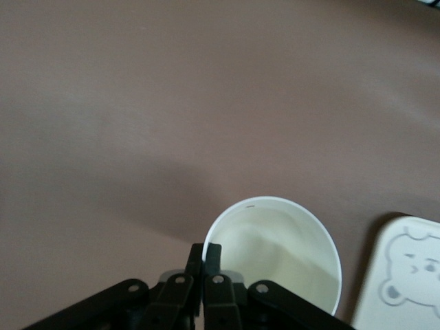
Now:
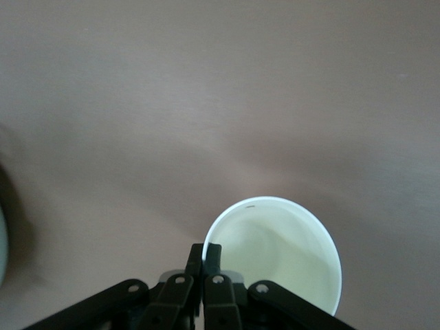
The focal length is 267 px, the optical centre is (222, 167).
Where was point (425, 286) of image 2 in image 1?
[179, 199]
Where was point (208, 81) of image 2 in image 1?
out of view
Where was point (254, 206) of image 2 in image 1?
moved
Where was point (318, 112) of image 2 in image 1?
[82, 58]
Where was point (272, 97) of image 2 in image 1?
[44, 48]
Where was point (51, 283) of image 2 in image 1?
out of view
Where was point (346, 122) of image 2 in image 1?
[103, 66]
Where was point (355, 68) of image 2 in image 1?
[106, 23]
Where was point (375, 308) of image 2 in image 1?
[144, 224]
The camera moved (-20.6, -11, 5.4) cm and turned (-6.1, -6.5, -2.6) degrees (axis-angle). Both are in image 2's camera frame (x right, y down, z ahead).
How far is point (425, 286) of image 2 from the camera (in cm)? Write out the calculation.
Match in image 1: (179, 199)
Lens distortion: small
Without the rotation = (179, 199) rotated by (6.1, 6.5, 2.6) degrees = (209, 169)
Parallax in x = 209 − 425 = -216 px
Pixels from centre = 209 − 222 = -13 px
Depth = (focal length × move right − pixels from centre × move ahead) ÷ parallax = (267 × (-20.6) − (-13) × 5.4) ÷ (-216) = (-5500.2 − (-70.2)) ÷ (-216) = -5430 ÷ (-216) = 25.1 cm
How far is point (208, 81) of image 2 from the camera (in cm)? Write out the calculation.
Match in image 1: out of view, so can't triangulate
Depth by eye ≈ 25.3 cm
